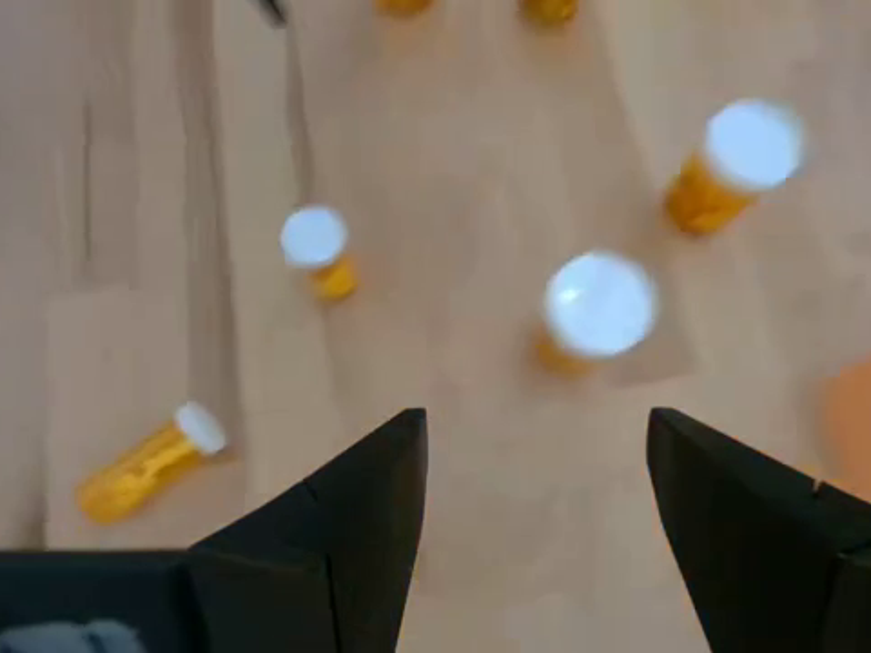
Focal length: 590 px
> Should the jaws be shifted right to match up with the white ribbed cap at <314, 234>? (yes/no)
No.
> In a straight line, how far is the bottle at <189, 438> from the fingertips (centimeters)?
21.1 cm.
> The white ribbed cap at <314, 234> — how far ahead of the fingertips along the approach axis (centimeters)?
15.4 cm.
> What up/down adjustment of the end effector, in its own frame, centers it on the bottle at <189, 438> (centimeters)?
8.3 cm down.
